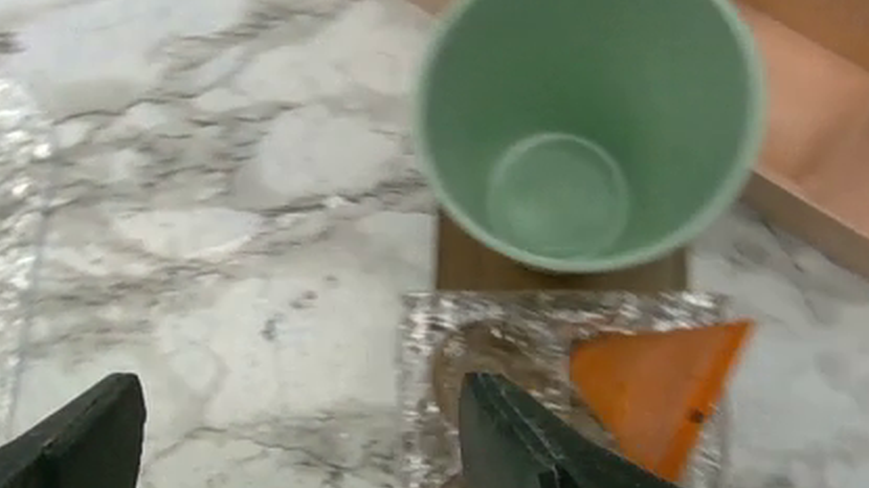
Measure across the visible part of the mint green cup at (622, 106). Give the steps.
Real size ≈ 8.5 cm
Edges: (419, 106), (763, 106)
Apparent size = 763 − 419 = 344 px
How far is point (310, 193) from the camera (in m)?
0.384
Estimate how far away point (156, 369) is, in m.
0.391
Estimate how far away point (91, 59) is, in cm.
41.5
